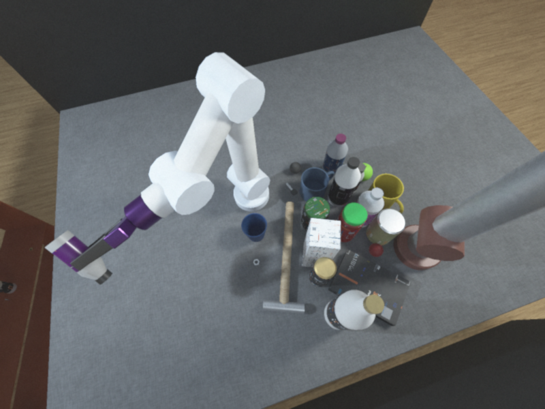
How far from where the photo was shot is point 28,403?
1.140 m

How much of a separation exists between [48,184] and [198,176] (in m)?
1.706

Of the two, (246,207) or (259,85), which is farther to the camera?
(246,207)

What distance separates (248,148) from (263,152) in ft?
1.143

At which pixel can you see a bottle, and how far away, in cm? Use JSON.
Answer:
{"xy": [345, 183], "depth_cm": 71.5}

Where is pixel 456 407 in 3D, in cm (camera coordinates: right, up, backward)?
(45.3, -49.8, -64.4)

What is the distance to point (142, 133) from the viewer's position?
3.275 feet

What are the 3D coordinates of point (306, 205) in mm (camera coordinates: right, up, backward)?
(94, -3, -730)

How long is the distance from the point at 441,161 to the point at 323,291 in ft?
2.030

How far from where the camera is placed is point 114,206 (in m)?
0.865

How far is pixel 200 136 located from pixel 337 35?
1014 mm

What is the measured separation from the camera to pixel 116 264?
2.559ft

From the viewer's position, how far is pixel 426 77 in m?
1.092

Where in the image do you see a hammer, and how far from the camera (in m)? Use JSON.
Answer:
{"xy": [285, 271], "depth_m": 0.734}

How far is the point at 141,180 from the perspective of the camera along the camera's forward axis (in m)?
0.905

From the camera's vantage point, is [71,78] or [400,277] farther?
[71,78]

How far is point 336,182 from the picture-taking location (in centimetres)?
74.4

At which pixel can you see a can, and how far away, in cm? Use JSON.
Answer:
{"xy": [385, 226], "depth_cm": 69.5}

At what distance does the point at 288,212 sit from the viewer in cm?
81.3

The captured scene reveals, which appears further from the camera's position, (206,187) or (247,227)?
(247,227)

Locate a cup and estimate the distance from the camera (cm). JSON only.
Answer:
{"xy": [254, 226], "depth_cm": 81.5}
